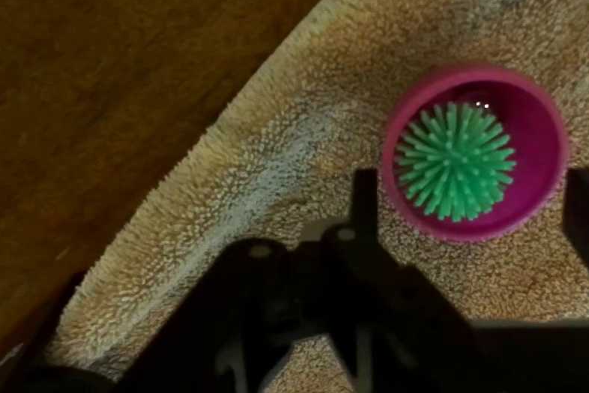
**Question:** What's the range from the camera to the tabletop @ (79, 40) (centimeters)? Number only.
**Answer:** 18.5

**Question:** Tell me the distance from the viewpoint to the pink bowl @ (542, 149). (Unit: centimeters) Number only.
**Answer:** 17.6

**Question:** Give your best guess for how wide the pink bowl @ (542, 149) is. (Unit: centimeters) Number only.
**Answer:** 5.9

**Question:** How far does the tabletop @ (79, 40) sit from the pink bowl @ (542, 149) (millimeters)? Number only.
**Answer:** 157

